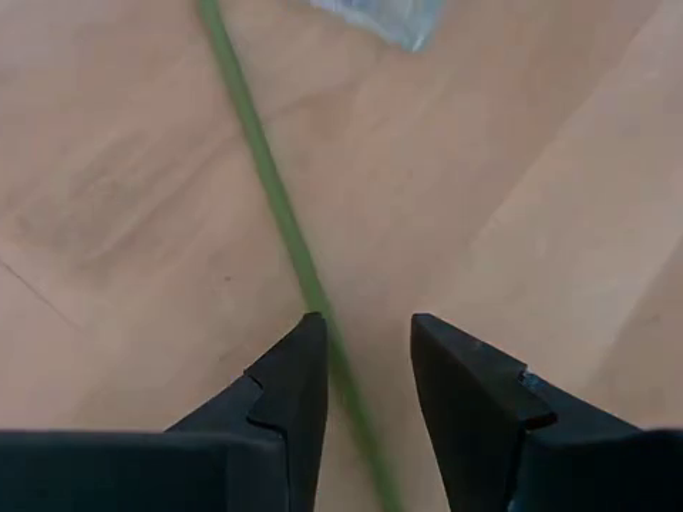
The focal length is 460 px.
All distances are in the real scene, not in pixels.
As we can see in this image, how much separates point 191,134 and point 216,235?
3.0 centimetres

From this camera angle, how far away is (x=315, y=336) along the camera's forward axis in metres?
0.090

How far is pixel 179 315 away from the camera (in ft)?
0.381

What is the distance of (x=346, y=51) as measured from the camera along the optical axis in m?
0.138

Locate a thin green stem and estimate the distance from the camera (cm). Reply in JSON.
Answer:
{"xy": [272, 199], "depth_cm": 12.6}

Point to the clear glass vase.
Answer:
(380, 17)

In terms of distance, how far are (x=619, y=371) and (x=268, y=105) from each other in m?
0.123

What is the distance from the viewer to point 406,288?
12.5 cm

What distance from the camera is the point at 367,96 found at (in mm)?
136

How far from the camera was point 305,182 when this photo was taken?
0.420 ft

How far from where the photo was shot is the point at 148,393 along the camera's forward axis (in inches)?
4.38

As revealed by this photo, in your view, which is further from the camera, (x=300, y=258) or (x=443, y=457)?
(x=300, y=258)

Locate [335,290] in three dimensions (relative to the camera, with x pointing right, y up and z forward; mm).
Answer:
(-2, -9, 123)

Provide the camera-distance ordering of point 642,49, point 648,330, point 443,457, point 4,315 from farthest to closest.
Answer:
point 642,49 > point 648,330 > point 4,315 > point 443,457

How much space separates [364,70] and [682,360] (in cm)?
12.2

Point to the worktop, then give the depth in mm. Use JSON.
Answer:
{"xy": [80, 214], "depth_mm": 118}

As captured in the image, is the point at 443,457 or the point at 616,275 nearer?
the point at 443,457

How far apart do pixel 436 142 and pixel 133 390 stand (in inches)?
4.17

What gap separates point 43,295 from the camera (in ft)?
0.370

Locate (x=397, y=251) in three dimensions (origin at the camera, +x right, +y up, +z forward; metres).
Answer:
(0.015, 0.001, 0.127)
